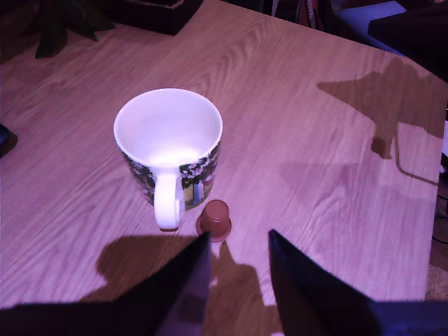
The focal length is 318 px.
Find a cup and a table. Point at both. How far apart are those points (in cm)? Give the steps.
Cup: pixel (168, 141), depth ≈ 29.9 cm
Table: pixel (316, 141), depth ≈ 34.3 cm
Gap across the image ≈ 15.1 cm
Depth gap = 34.3 − 29.9 = 4.4 cm
Distance = √(gap across the image² + depth gap²) = √(15.1² + 4.4²) = 15.7 cm
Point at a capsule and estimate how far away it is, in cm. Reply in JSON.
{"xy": [215, 218], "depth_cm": 24.9}
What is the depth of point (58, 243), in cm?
26.3
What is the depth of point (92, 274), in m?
0.25
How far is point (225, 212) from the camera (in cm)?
25.1
